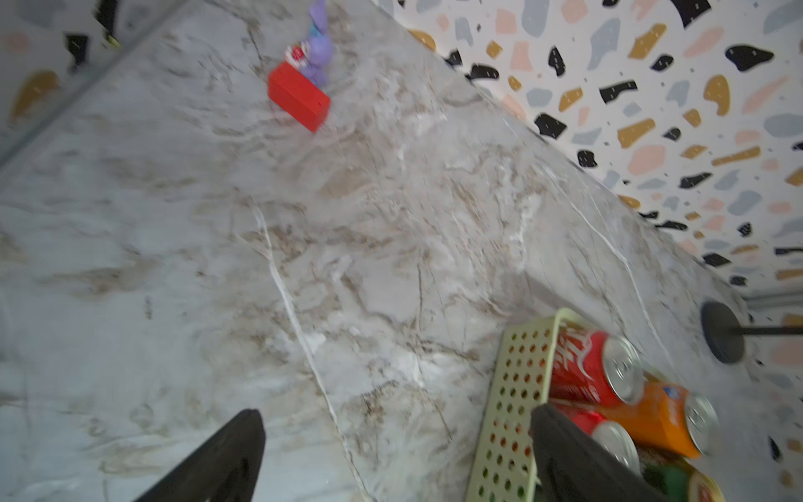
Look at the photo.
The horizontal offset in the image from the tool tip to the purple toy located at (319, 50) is 0.080 meters left.
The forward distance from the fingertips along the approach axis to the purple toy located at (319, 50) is 0.288 meters.
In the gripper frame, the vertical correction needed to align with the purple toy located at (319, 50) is 0.138 meters up.
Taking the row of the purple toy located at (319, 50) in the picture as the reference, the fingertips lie below it.
